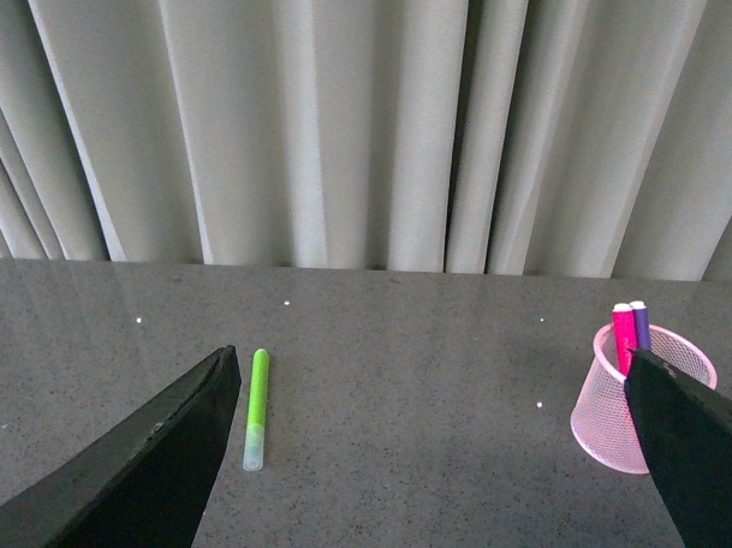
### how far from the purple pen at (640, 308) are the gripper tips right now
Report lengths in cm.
32.6 cm

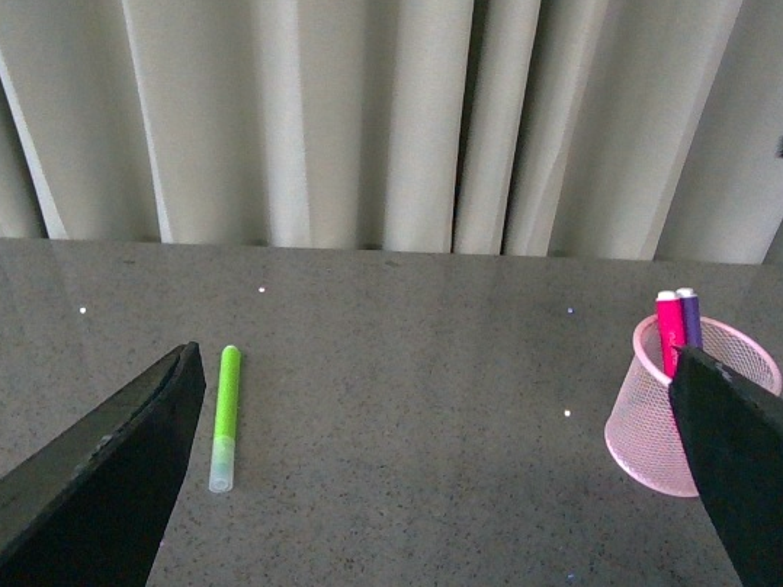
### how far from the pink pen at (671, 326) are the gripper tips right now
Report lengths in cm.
33.0 cm

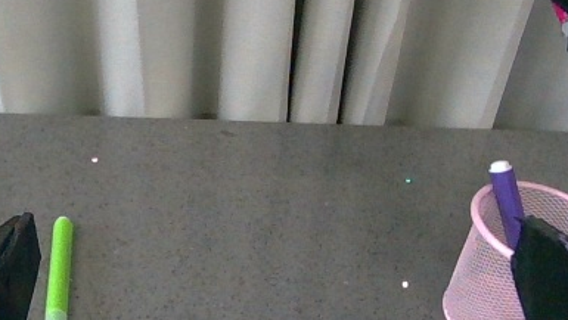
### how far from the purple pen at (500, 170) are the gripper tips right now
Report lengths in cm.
34.9 cm

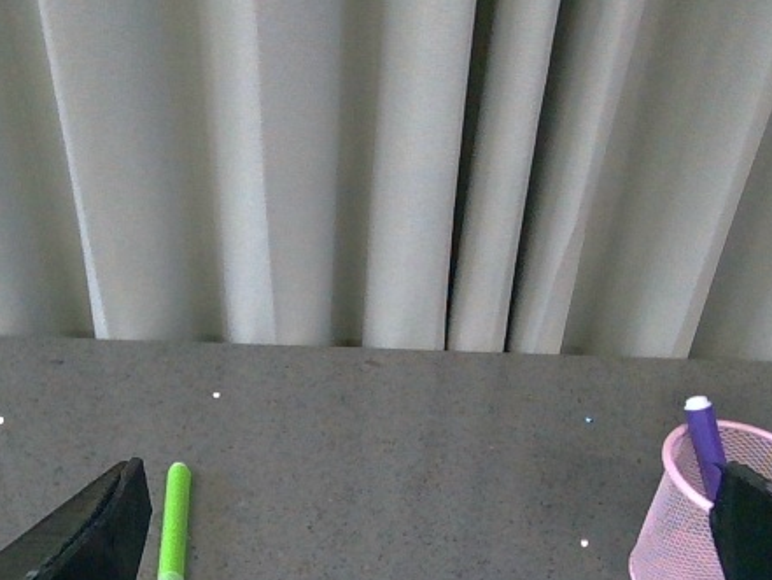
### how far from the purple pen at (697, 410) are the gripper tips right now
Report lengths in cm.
34.9 cm

